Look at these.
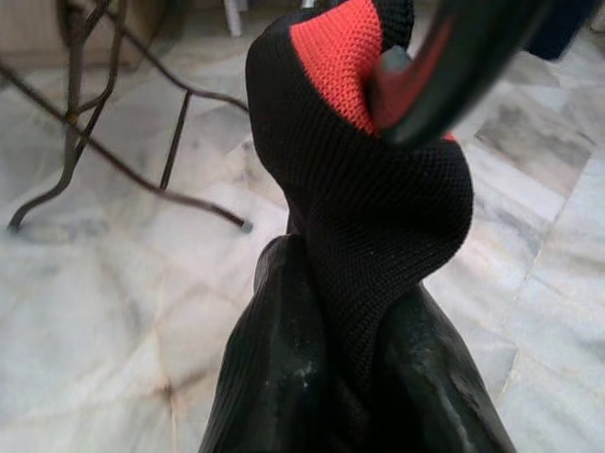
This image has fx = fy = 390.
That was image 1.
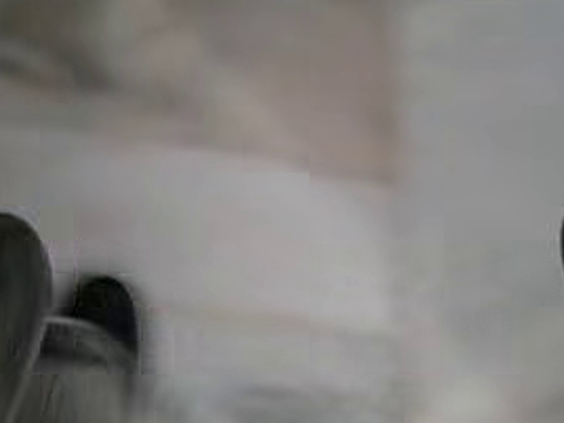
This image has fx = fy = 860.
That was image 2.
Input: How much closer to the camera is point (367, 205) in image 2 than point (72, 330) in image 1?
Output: 17.7 cm
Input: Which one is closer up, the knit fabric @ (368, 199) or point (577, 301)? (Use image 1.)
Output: the knit fabric @ (368, 199)
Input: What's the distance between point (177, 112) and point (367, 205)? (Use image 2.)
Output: ~15.2 cm
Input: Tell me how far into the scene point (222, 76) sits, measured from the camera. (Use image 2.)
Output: ~60.3 cm
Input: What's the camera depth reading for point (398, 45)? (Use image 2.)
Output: ~62.8 cm
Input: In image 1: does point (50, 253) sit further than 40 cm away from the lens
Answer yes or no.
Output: yes
